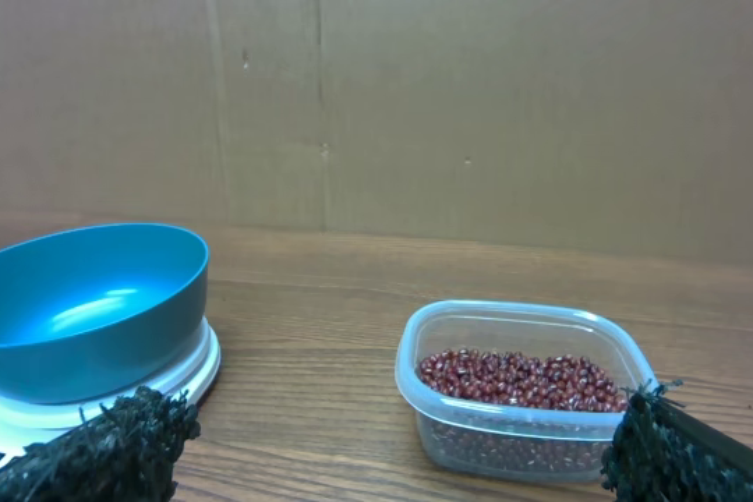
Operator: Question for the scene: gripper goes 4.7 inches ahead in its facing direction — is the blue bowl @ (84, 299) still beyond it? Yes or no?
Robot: Yes.
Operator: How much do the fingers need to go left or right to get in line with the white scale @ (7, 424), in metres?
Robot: 0.252 metres to the left.
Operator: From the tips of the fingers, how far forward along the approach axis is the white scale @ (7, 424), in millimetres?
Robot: Approximately 139 millimetres.
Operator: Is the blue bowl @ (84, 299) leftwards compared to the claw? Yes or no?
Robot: Yes.
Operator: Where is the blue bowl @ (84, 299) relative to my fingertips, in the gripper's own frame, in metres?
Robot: 0.271 metres to the left, 0.124 metres down, 0.251 metres forward.
